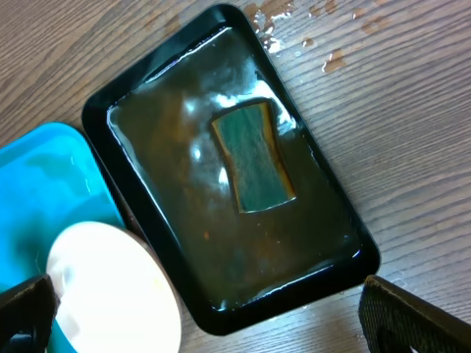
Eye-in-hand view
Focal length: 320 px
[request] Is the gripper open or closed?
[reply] It is open.
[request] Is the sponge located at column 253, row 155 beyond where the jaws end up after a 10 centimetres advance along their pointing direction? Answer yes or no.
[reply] Yes
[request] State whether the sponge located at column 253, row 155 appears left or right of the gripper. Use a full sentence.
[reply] To reach the sponge located at column 253, row 155, the hand has to go right.
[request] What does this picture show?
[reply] A black tray of brownish liquid with a green and yellow-brown sponge-like piece in it sits on a wooden surface, beside a blue item and a white item.
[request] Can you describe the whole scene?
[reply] A black rectangular tray holding dark, brownish liquid lies at an angle on a wood-grain surface, with a green piece edged in yellow-brown inside it. A bright blue container-like item and a rounded white item are to its left, and some liquid has spilled on the surface near the top. Dark gripper fingers show at the lower left and lower right edges.
